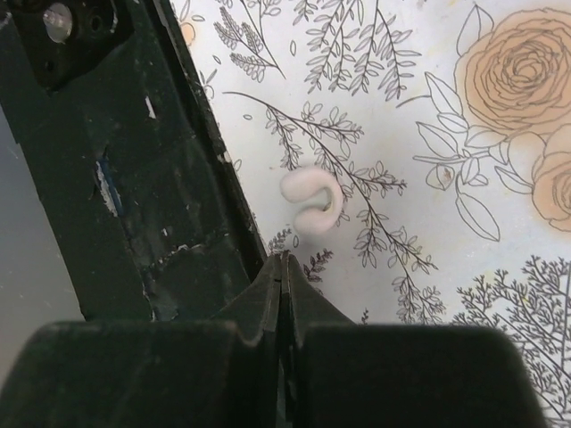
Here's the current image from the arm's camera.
What is the distance between the scuffed black edge strip located at column 153, row 178 and the spot at column 44, row 89, measured point to point? Round it.
Answer: 0.09 metres
Between the floral tablecloth located at column 428, row 107 and the spot at column 541, row 105, what's the distance? Round it.
Answer: 0.03 metres
the scuffed black edge strip located at column 153, row 178 further from lens than the floral tablecloth located at column 428, row 107
(Y/N)
Answer: Y
Please tell me the depth of the spot at column 355, row 122 as seen from the camera. Round it.
Answer: 0.14 metres
Estimate the distance between the camera and the spot at column 541, row 105. Round it.
Answer: 0.11 metres
